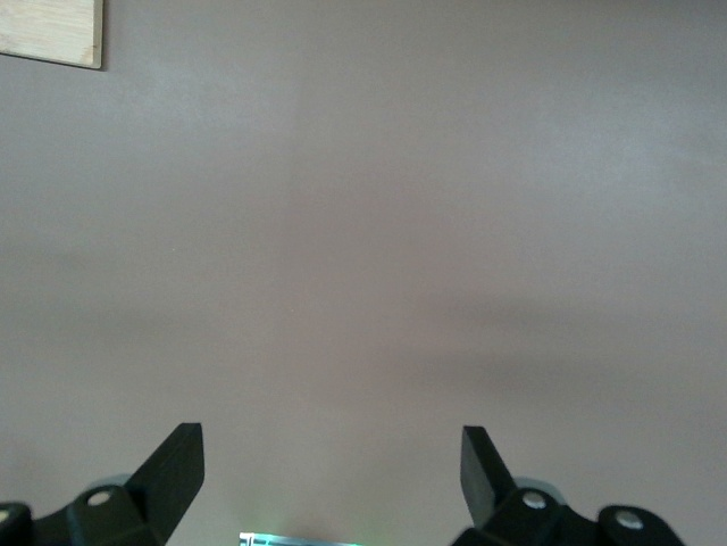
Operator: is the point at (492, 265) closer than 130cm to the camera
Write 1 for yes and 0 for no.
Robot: 1
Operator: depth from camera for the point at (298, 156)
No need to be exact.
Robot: 54cm
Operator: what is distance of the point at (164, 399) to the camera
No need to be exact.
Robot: 61cm
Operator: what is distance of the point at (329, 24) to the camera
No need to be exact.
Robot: 51cm
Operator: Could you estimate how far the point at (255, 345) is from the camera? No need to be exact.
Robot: 60cm
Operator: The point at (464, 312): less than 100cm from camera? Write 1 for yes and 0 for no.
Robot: 1
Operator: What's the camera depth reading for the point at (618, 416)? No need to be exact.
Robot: 62cm
